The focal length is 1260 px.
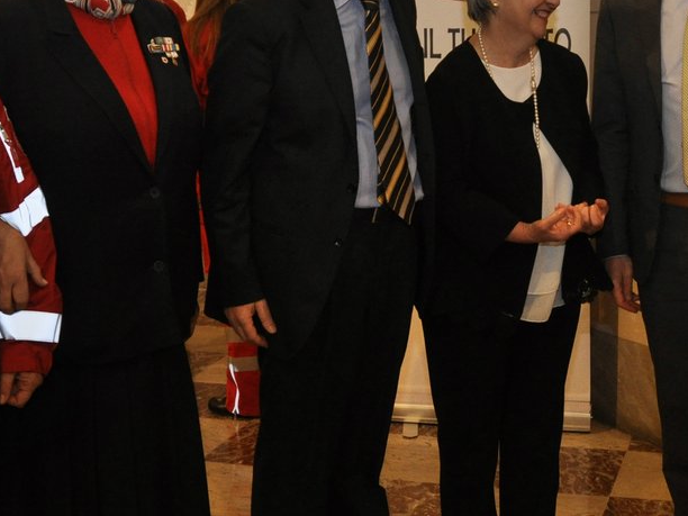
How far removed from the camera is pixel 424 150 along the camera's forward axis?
2.60 metres

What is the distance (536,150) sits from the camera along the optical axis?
2599 mm

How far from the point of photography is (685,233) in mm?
2608

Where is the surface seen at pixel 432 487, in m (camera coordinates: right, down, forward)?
(0.27, 0.69, 3.83)

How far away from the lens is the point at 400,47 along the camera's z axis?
2.62m

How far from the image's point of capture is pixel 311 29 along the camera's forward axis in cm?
247

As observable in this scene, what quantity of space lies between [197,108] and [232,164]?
128mm

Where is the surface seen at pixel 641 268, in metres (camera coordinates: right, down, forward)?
(0.64, 0.02, 2.68)

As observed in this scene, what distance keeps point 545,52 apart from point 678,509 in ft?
3.50

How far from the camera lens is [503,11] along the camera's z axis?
256 centimetres

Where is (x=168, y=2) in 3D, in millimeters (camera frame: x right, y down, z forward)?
(-369, -540, 2666)

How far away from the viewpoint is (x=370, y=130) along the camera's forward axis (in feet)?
8.32

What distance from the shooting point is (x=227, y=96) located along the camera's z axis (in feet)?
7.99

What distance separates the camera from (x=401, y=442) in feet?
14.1

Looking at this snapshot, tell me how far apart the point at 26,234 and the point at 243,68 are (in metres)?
0.54
